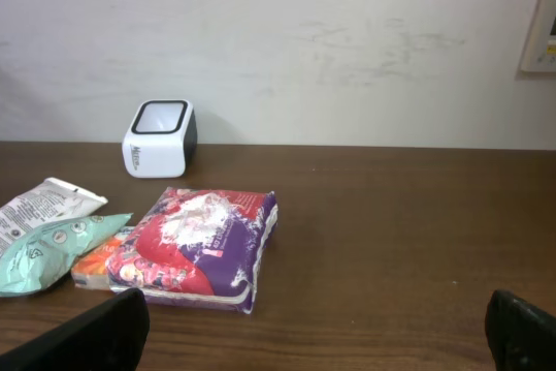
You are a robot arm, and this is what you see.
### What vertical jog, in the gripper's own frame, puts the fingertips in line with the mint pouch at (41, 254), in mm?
It's 105 mm down in the gripper's frame.

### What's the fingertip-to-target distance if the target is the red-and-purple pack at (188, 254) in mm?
About 209 mm.

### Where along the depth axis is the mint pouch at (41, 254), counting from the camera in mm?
290 mm.

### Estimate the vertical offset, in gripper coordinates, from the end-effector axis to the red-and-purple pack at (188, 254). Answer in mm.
It's 96 mm down.

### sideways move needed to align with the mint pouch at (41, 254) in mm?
Best guess: 238 mm left.

